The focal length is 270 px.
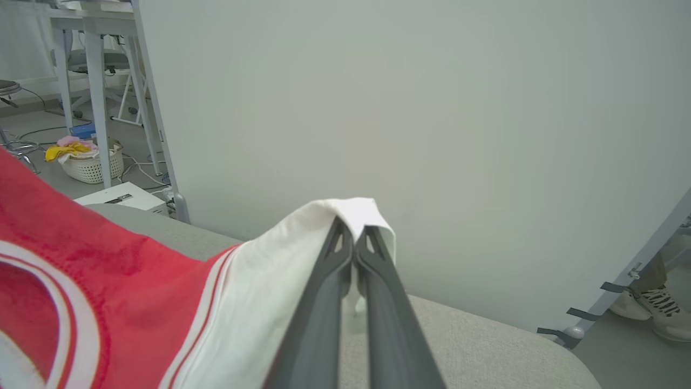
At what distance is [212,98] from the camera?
66.7 cm

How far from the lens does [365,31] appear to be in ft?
1.585

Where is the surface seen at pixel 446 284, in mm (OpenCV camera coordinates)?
(258, 228, 660)

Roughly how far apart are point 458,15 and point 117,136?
2.265 m

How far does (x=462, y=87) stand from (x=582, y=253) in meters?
0.416

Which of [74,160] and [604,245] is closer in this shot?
[604,245]

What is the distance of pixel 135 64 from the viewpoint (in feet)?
4.012

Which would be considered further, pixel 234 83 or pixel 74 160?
pixel 74 160

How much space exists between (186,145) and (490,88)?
78.9 cm

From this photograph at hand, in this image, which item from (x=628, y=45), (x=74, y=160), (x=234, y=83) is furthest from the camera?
(x=74, y=160)

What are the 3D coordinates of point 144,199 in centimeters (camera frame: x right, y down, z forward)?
(-75.5, 2.0, 97.9)

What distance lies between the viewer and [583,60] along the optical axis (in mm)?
395

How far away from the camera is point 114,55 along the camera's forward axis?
208.8 centimetres

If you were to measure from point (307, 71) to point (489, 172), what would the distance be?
0.425m

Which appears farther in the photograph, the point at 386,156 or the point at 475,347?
the point at 386,156

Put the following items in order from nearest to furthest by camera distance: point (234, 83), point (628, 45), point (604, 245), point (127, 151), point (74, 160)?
point (628, 45) → point (604, 245) → point (234, 83) → point (74, 160) → point (127, 151)

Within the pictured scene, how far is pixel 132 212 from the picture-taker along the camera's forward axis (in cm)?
61.1

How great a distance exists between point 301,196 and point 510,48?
1.763ft

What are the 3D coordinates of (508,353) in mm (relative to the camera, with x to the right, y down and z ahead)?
(252, 244, 394)

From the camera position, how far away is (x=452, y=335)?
407 millimetres

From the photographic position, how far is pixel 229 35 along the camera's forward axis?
22.76 inches

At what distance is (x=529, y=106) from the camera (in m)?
0.446

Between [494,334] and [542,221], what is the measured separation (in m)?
0.251
